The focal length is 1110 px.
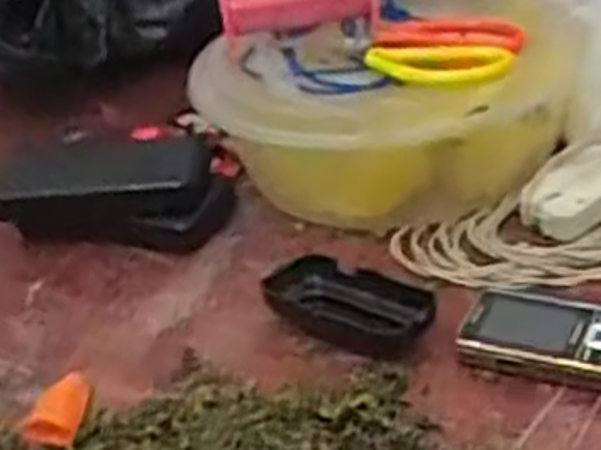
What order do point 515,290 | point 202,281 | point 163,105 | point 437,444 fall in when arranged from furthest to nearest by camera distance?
point 163,105 > point 202,281 > point 515,290 > point 437,444

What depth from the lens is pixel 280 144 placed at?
72.0 centimetres

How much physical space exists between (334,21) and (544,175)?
201 millimetres

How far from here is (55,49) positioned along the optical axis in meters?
1.010

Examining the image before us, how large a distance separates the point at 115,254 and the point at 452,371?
0.271 m

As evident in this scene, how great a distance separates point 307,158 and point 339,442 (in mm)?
229

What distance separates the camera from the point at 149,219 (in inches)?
29.78

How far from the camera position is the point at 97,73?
977 millimetres

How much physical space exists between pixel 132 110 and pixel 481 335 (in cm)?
47.1

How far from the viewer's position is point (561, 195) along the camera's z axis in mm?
691

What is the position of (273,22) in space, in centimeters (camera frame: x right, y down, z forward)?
(-2.0, -14.9, 82.4)

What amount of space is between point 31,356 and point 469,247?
281mm

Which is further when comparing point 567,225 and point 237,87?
point 237,87

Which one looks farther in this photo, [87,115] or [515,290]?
[87,115]

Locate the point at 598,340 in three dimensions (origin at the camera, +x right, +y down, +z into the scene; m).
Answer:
(0.160, 0.062, 0.584)

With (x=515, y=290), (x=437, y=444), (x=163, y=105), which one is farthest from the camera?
(x=163, y=105)

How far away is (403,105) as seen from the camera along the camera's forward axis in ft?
2.364

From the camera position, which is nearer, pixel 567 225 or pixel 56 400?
pixel 56 400

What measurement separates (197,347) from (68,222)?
0.502 ft

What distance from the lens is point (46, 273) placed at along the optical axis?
0.777m

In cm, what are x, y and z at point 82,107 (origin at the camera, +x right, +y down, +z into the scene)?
(-19.3, -10.4, 99.9)

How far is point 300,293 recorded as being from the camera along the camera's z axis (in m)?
0.688

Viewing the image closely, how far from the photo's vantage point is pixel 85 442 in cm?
59.8
